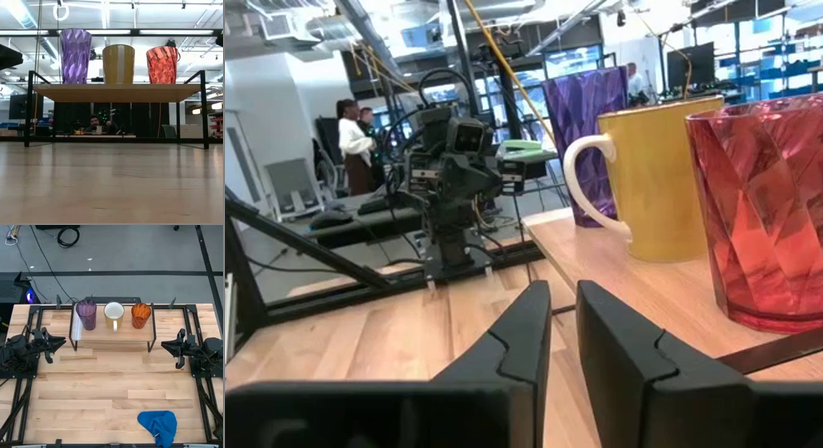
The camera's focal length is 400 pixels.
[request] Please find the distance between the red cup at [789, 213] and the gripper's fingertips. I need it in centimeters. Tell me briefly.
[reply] Distance is 13.0 cm.
